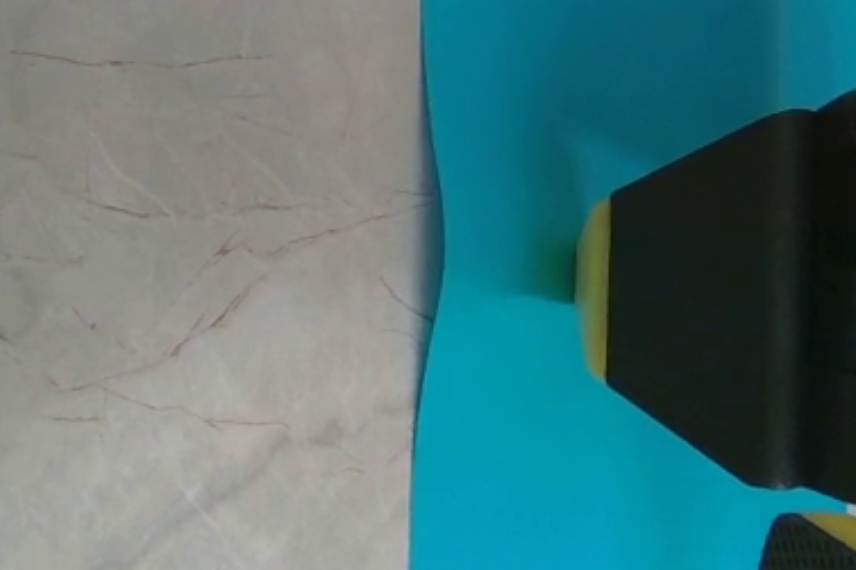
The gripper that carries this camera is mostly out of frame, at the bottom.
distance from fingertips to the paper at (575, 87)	0.139 m
